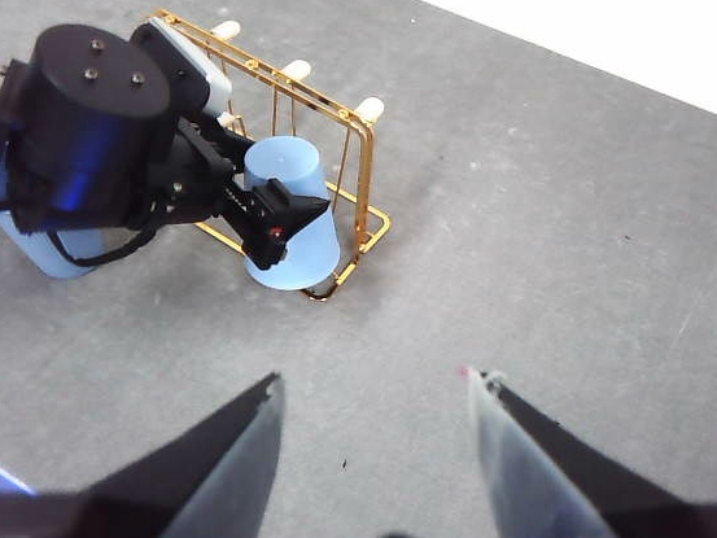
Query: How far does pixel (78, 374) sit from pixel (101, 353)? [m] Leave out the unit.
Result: 0.023
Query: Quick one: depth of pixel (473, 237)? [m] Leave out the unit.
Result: 0.601
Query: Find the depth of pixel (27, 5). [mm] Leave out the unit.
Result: 748
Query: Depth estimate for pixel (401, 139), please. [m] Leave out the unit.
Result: 0.674
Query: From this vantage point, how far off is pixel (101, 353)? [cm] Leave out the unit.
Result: 49.5
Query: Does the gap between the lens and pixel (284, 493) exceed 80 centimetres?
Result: No
